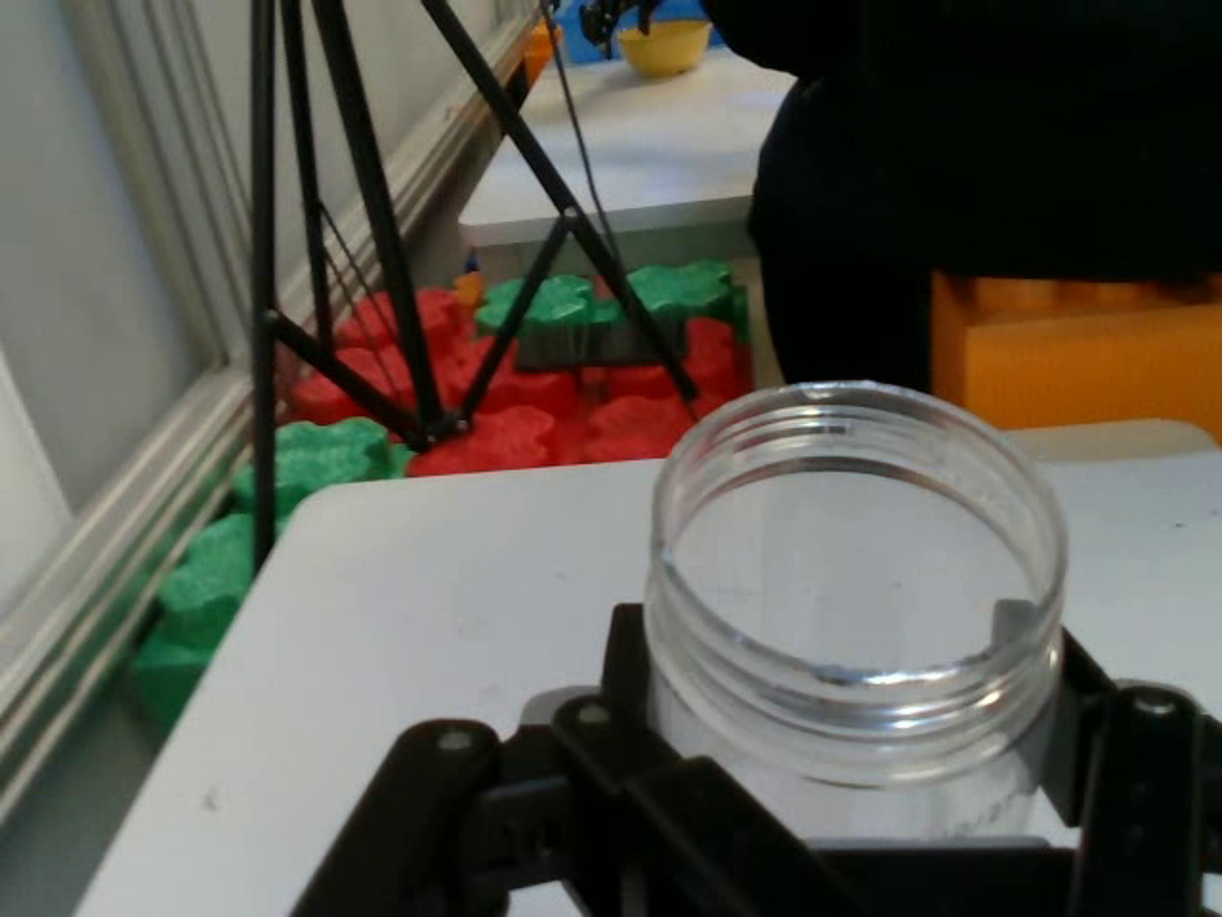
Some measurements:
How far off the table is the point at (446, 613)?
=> 0.0 centimetres.
